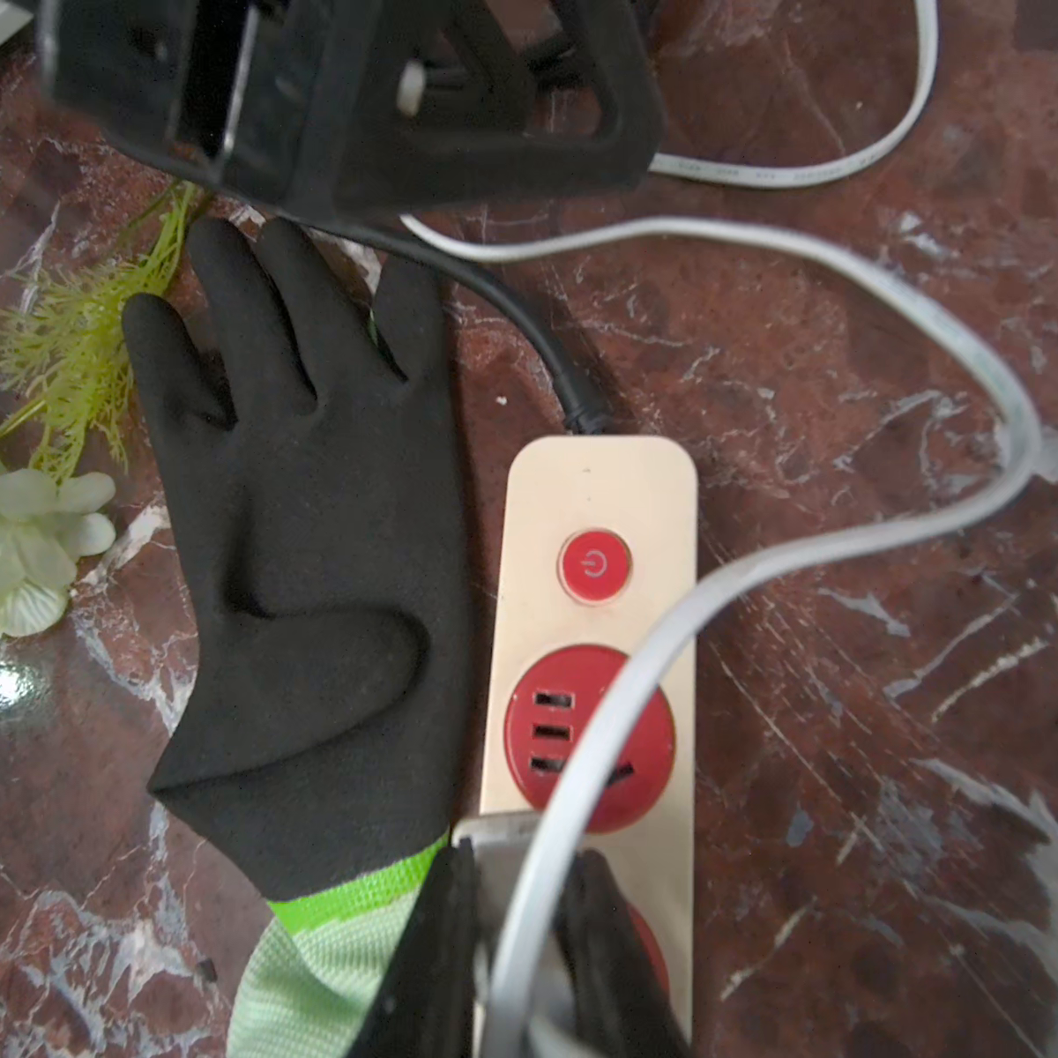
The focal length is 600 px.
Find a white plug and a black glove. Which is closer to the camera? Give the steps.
White plug: pixel (487, 830), depth ≈ 9.3 cm
Black glove: pixel (310, 549), depth ≈ 17.8 cm
Depths: 9.3 < 17.8
Closer: white plug
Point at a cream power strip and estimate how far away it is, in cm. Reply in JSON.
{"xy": [590, 495], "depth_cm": 14.3}
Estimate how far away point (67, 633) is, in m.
0.201
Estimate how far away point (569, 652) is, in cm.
13.4
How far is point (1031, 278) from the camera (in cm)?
16.1
